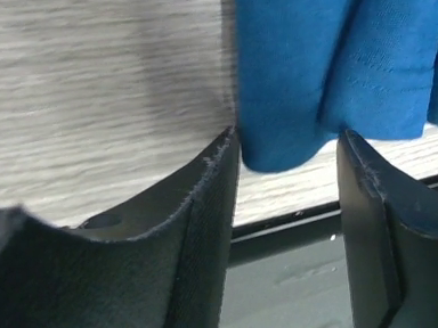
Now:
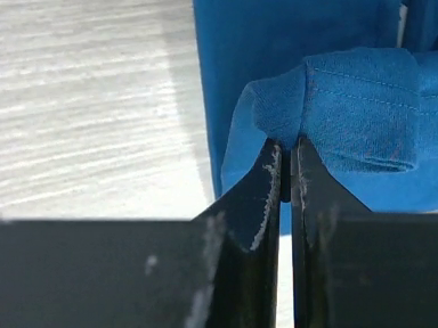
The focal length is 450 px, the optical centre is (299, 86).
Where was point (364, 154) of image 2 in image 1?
moved
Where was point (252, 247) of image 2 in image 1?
on the gripper
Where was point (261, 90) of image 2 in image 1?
moved
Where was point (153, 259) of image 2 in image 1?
on the gripper
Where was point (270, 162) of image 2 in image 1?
on the gripper
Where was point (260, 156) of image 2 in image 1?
on the gripper
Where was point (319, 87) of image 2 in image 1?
moved
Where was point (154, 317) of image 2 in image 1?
on the gripper
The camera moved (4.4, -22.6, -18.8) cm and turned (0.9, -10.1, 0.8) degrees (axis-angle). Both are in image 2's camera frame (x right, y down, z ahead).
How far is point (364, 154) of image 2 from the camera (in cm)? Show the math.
Match in image 1: it moved, so can't triangulate
Depth ≈ 14.9 cm
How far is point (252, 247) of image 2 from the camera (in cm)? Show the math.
Match in image 1: it moves with the camera, so can't triangulate
Depth ≈ 4.2 cm
